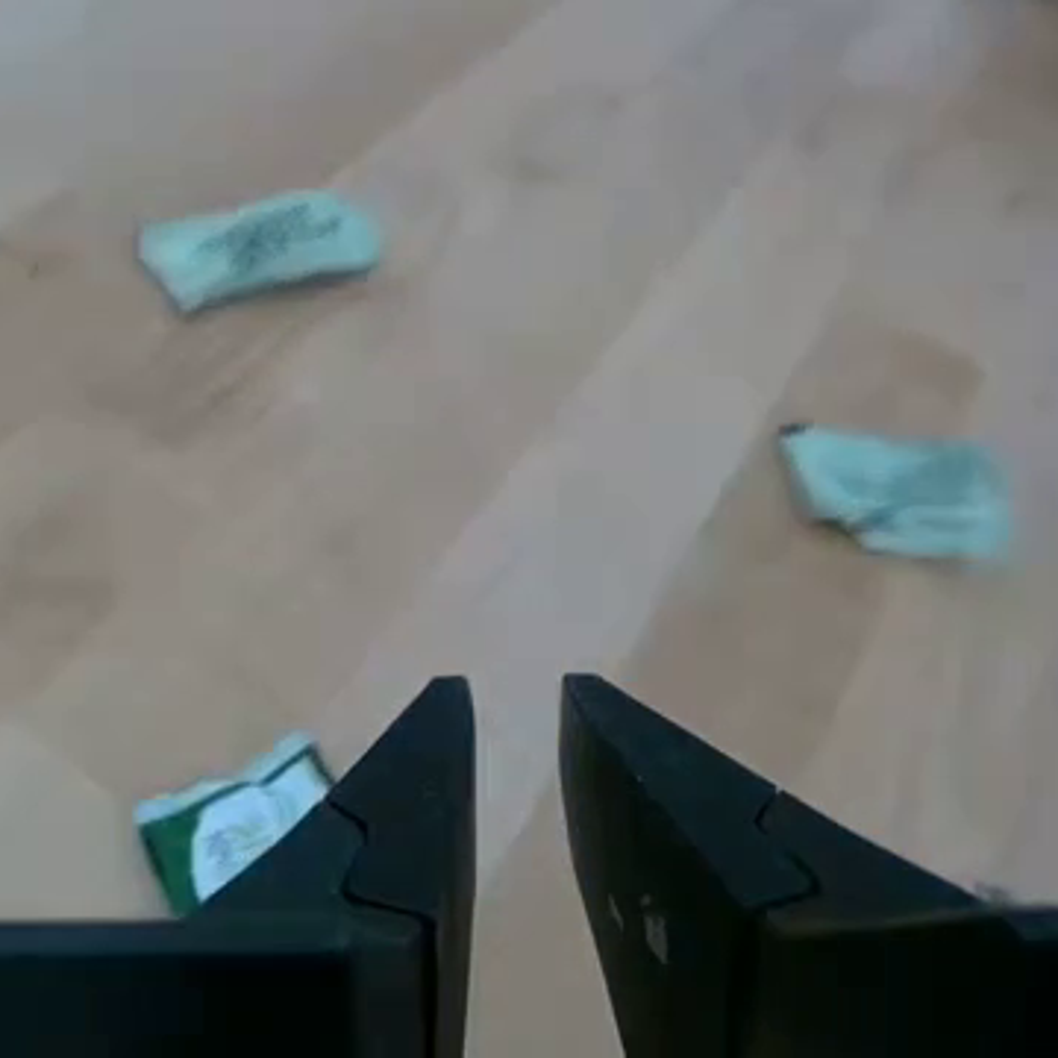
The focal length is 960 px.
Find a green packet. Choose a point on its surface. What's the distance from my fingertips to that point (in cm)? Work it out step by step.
Where the fingertips would meet: pixel (510, 706), depth ≈ 11.0 cm
Green packet: pixel (216, 824), depth ≈ 17.9 cm
Ahead = object depth - fingertip depth = 17.9 - 11.0 = 6.9 cm
Right of the fingertips ≈ -4.9 cm
Down from the fingertips ≈ 3.4 cm
Straight-line distance = √(ahead² + right² + down²) = √(6.9² + (-4.9)² + 3.4²) = 9.1 cm
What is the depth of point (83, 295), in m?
0.234
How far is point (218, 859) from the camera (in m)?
0.175
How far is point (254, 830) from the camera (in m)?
0.179
